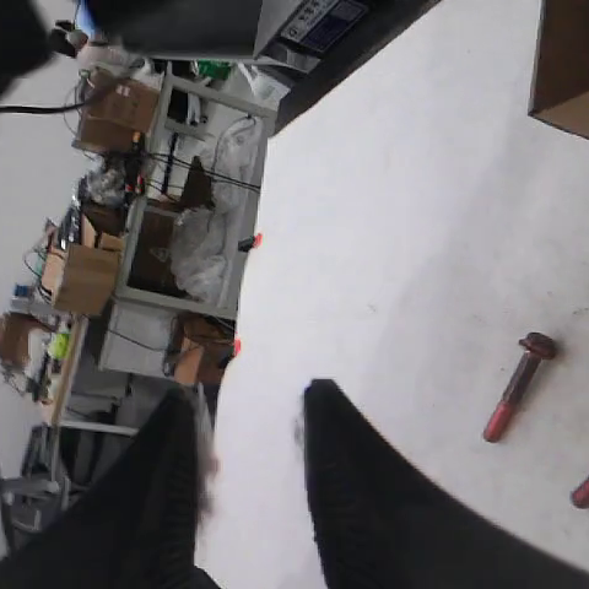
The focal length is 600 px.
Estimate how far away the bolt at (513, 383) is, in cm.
34.9
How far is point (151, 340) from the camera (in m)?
2.810
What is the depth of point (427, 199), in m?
0.488
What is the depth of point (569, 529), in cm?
29.5
